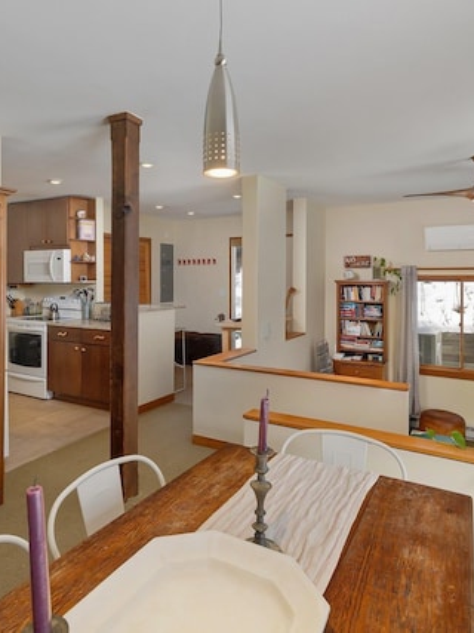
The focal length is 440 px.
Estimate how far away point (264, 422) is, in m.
1.140
